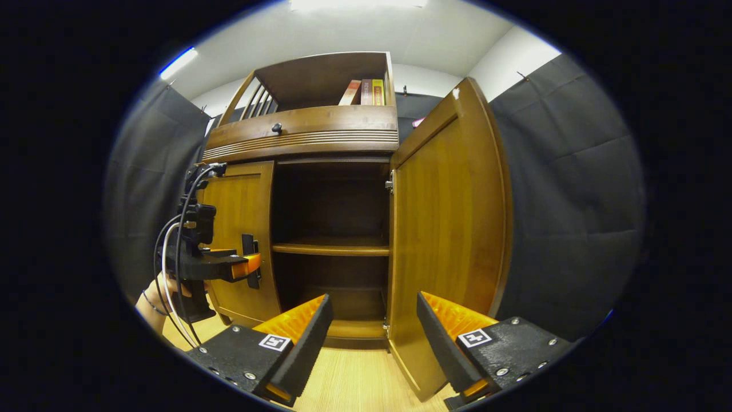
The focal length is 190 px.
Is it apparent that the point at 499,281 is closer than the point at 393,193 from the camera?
Yes

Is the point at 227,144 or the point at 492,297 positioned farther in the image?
the point at 227,144

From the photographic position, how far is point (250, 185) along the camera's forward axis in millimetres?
375

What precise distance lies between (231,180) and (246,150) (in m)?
0.097

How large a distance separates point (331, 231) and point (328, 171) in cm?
34.7

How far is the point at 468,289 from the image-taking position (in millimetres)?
120

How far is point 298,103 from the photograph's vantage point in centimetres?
80.1

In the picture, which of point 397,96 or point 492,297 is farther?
point 397,96

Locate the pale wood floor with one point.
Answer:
[354,383]

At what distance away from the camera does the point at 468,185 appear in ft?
0.431

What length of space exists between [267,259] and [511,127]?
4.006 feet

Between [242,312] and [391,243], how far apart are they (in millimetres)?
502

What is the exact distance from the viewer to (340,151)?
376mm

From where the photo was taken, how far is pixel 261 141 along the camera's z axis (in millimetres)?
374

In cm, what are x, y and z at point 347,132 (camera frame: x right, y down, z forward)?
(-4.4, -19.9, 37.8)

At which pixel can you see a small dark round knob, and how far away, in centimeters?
(277,127), 36.2 centimeters

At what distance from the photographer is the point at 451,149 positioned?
0.153m

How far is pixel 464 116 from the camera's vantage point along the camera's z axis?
0.121 m

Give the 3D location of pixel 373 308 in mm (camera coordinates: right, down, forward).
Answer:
(22, 395, 561)
